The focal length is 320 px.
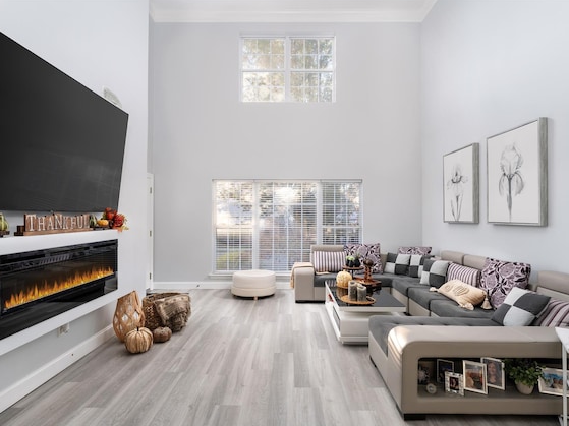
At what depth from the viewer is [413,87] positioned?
19.8ft

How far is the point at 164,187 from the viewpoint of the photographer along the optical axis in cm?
606

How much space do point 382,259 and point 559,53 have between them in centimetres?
352

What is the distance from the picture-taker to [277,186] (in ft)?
20.2

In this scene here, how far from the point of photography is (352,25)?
6.03 meters

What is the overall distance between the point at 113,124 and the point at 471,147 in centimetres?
435

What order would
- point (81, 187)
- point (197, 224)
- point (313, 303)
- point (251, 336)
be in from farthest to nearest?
point (197, 224)
point (313, 303)
point (251, 336)
point (81, 187)

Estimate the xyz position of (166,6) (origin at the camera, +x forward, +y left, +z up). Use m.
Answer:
(5.80, 2.11, 3.69)

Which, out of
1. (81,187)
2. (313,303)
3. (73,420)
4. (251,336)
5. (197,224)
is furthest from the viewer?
(197,224)

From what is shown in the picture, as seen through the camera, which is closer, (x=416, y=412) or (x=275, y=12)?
(x=416, y=412)

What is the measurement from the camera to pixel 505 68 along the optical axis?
3725 mm

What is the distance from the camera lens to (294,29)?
6.08m

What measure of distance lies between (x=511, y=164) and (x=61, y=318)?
4572 millimetres

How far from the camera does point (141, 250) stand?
4.09 metres

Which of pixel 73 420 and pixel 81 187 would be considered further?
pixel 81 187

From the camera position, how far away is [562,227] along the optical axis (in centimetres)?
293

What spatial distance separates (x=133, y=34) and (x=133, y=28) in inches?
2.4

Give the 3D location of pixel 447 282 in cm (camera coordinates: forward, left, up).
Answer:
(404, -203, -86)

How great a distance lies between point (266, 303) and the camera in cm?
505

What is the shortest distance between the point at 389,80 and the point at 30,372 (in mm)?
6422

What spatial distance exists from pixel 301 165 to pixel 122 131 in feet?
10.7

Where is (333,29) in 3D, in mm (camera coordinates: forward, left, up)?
(6059, -913, 3422)
